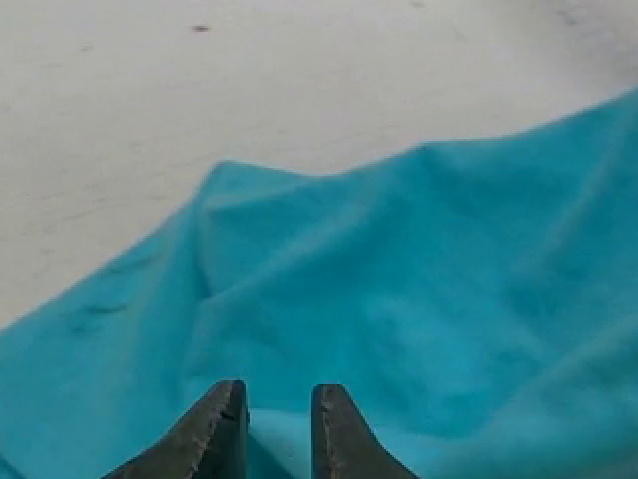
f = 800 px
### Is the point at (x=507, y=215) or is the point at (x=223, y=43) the farther one from the camera? Answer in a sentence.
My answer is the point at (x=223, y=43).

### Estimate the distance between the camera and the point at (x=27, y=427). Give it in cm. Answer in a sentence.
That's 24.9 centimetres.

### 20 centimetres — is the point at (x=156, y=25) closer than that to the camera?
No

### Depth to the point at (x=493, y=199), please. Give it in cm. Tell me briefly.
26.8 centimetres, roughly.

### the depth at the point at (x=358, y=245) (cm)? Tell me briefly.
25.5 centimetres, roughly.

### Estimate depth: the point at (x=309, y=340). Give it in cm. Tell me briefly.
Roughly 25.4 centimetres from the viewpoint.

